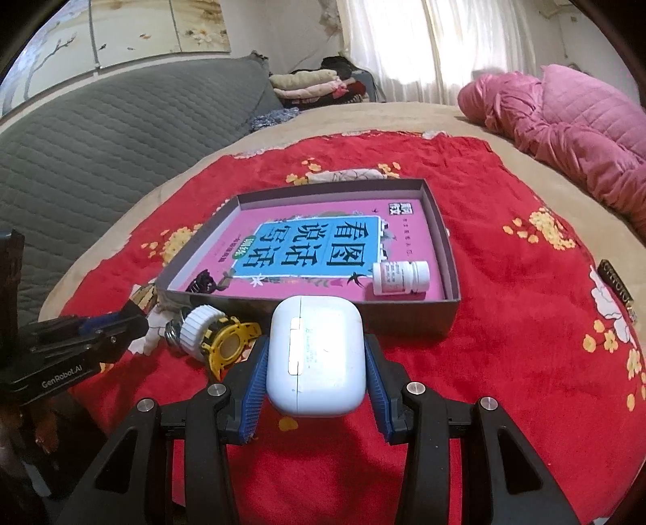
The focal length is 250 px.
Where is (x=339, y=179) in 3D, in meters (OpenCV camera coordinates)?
(0.036, -0.167, 0.401)

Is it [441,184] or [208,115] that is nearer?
[441,184]

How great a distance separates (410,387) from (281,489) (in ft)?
0.373

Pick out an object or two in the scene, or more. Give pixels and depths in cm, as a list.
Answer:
- small white pill bottle [400, 277]: 18.7 cm
- white rounded earbud case [319, 355]: 9.6 cm

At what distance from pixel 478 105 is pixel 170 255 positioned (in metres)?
1.114

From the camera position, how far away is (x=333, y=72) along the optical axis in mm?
1436

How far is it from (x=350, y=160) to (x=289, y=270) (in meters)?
0.333

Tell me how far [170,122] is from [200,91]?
0.306 m

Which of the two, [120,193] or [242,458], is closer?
[242,458]

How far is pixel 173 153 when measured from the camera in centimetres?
79.9

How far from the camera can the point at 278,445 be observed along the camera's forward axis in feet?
0.441

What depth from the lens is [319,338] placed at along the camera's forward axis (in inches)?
4.01

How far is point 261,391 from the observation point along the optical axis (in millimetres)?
90

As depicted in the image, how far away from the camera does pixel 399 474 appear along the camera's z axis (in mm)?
106

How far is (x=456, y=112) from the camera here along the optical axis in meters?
0.976

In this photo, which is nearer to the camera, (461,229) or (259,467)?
(259,467)

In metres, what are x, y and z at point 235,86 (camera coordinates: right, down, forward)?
(-0.492, -1.141, 1.108)

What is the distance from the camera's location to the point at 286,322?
0.108 m
